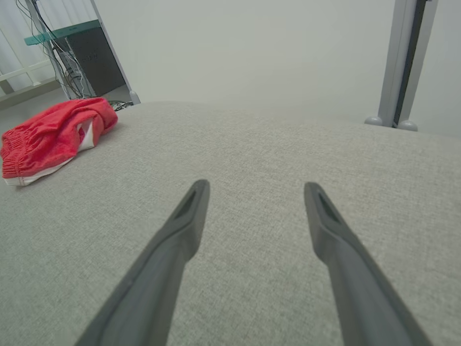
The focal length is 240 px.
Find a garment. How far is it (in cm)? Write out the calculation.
Pixel: (51, 138)
Edges: (1, 167), (111, 106)
Apparent size = sqrt((111 - 1)^2 + (167 - 106)^2) = 126 px
Physical size: about 15.6 cm
Distance = focal length * physical size / apparent size = 240 * 15.6 / 126 = 29.7 cm
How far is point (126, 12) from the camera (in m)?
0.788
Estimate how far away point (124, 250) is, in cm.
18.4
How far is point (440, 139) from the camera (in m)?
0.271
